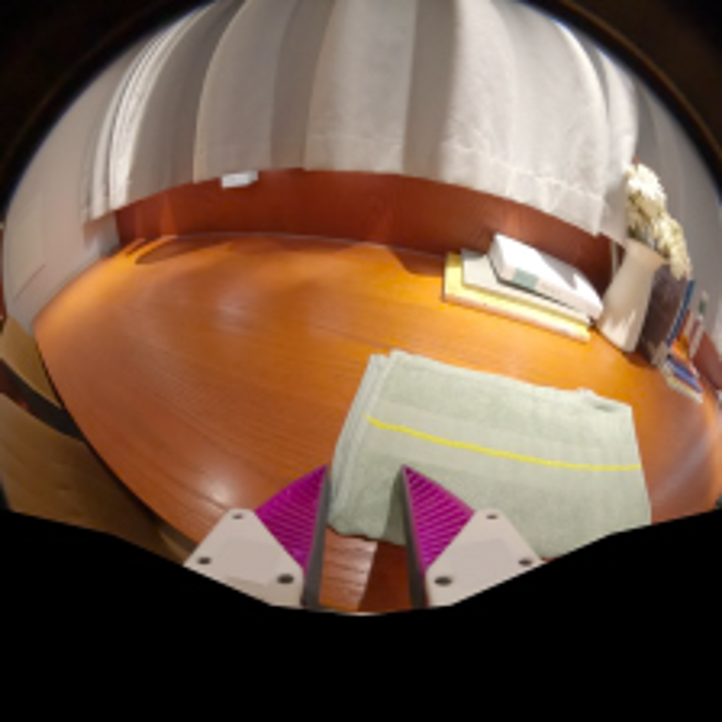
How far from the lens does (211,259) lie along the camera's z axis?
0.529 metres

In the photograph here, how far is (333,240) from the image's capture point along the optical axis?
0.608 metres

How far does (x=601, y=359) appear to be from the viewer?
33.4cm

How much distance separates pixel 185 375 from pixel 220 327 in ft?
0.304

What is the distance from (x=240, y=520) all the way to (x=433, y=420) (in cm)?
18.8

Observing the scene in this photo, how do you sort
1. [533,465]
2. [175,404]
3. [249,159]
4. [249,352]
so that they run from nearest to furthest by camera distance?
[533,465] < [175,404] < [249,352] < [249,159]

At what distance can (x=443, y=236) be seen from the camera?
1.773 ft

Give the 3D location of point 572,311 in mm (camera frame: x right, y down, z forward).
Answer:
(363, -85, 380)

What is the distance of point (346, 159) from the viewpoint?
0.378m

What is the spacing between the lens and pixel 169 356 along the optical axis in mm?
290

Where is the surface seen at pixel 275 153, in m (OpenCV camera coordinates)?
(-0.188, -0.452, 0.469)

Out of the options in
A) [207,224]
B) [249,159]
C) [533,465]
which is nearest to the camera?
[533,465]

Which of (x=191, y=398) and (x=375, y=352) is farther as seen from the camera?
(x=375, y=352)

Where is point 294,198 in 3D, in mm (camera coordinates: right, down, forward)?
(-158, -384, 577)

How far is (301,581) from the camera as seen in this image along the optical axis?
0.062 meters

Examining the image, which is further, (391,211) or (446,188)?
(391,211)

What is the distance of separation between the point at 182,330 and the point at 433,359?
331 mm

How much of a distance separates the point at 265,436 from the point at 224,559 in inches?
6.33

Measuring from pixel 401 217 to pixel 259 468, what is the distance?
0.544 meters

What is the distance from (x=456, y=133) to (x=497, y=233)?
265 mm

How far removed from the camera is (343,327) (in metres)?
0.346

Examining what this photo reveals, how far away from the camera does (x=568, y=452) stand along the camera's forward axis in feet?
0.676

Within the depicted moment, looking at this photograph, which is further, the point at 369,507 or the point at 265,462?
the point at 265,462
